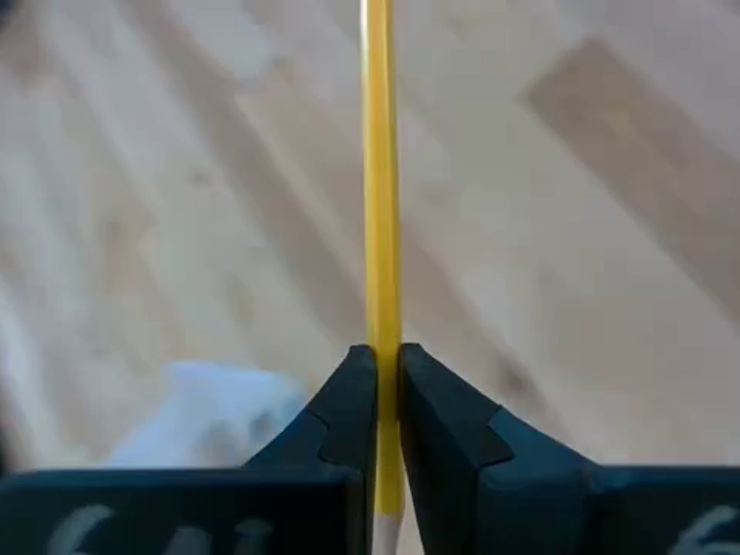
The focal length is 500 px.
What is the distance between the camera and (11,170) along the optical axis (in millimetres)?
430

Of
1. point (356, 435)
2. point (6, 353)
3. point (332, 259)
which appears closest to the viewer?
point (356, 435)

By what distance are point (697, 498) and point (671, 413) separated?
0.748 ft

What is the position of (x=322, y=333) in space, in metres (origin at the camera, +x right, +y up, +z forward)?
(-0.029, -0.034, 0.299)

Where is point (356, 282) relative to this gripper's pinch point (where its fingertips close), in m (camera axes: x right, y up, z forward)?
(-0.011, 0.017, 0.183)

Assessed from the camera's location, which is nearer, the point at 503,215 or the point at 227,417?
the point at 503,215

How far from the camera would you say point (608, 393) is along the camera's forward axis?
24.0 cm

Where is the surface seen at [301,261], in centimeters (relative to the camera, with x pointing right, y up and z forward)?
(-4.3, 1.0, 30.8)

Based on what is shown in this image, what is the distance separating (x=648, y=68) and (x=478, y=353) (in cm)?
16.0

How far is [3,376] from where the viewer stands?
1.346ft

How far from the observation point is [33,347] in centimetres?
39.8

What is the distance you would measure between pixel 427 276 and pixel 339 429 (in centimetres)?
21.4

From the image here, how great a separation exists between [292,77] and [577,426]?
0.263 metres

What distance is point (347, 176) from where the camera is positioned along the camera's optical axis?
0.301m

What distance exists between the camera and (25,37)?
43.9 centimetres

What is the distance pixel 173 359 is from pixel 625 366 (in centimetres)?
27.6

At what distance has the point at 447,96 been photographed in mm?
282

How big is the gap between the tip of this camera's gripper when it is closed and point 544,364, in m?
0.166

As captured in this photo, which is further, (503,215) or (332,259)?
(332,259)

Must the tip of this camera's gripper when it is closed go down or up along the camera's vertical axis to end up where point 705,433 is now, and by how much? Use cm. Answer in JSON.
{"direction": "down", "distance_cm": 4.8}

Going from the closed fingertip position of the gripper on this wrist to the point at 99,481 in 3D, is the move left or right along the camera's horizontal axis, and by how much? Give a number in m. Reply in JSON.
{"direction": "left", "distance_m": 0.022}

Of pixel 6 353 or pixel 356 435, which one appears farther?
pixel 6 353

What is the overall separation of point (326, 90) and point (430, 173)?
3.56 inches

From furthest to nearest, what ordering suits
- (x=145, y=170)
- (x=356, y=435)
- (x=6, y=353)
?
(x=6, y=353), (x=145, y=170), (x=356, y=435)

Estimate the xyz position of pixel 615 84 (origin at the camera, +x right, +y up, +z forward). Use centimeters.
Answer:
(11.9, 9.4, 25.1)

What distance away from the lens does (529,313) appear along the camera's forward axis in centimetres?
25.6

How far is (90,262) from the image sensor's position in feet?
1.247
